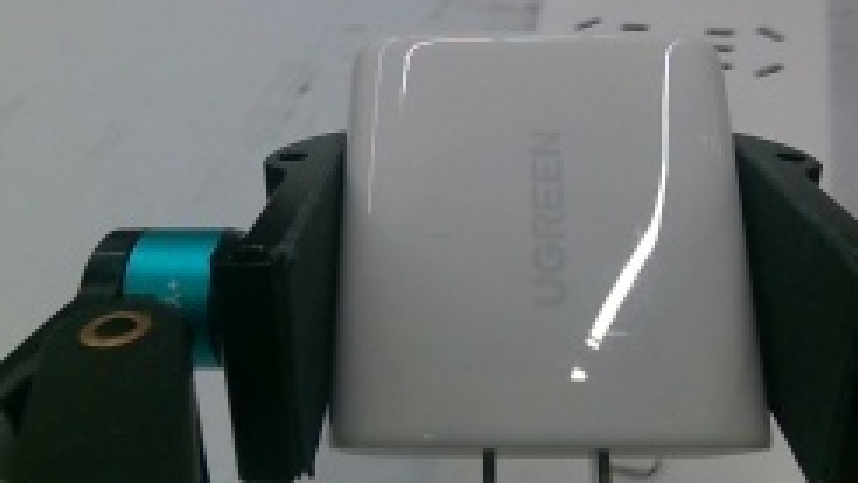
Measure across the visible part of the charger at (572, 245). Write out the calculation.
True span ≈ 4.7 cm
Opposite edges: (344, 245), (744, 245)
Span in pixels = 744 - 344 = 400 px
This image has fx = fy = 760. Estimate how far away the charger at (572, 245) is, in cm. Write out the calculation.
Distance from the camera = focal length * true span / span in pixels = 760 * 4.7 / 400 = 8.9 cm
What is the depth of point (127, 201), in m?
0.271
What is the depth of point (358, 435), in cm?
8.6
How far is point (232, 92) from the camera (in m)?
0.290
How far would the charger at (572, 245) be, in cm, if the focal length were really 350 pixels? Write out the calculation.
Distance from the camera = focal length * true span / span in pixels = 350 * 4.7 / 400 = 4.1 cm
